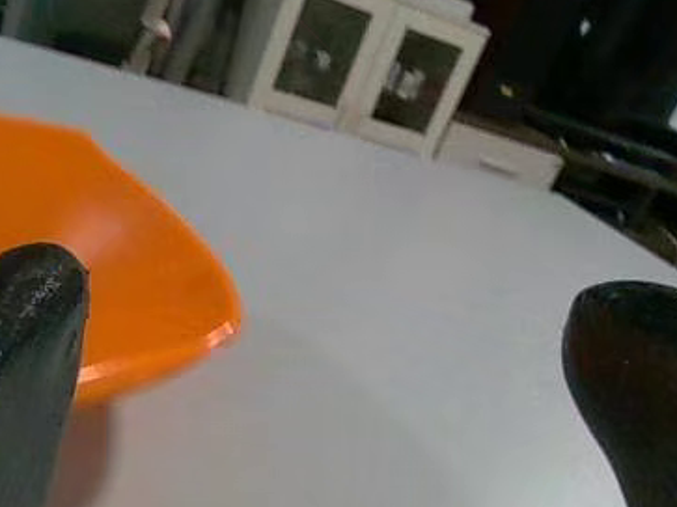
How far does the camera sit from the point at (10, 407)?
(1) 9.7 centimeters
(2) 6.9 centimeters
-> 2
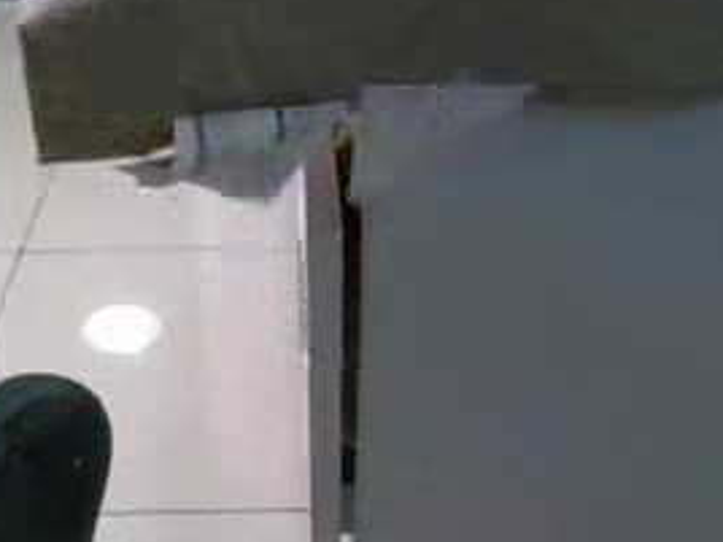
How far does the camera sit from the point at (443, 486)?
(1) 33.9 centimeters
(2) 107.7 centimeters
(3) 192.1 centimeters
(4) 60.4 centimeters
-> 4
